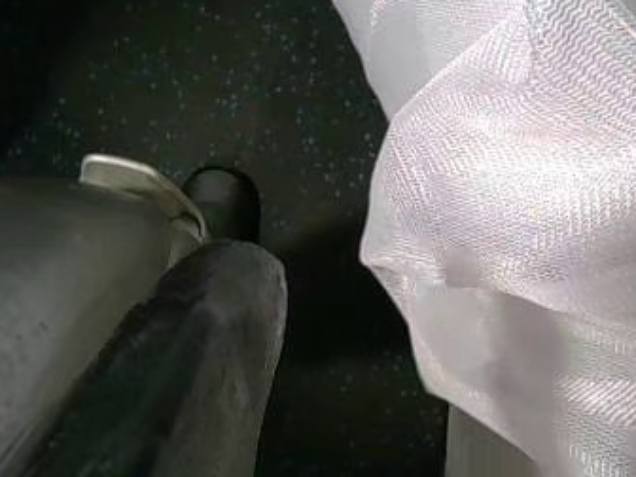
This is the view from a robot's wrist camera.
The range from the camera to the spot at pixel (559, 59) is 105 millimetres.
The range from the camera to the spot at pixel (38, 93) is 669 millimetres.
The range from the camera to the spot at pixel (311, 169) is 656 millimetres.
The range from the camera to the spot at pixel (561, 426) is 173 millimetres.
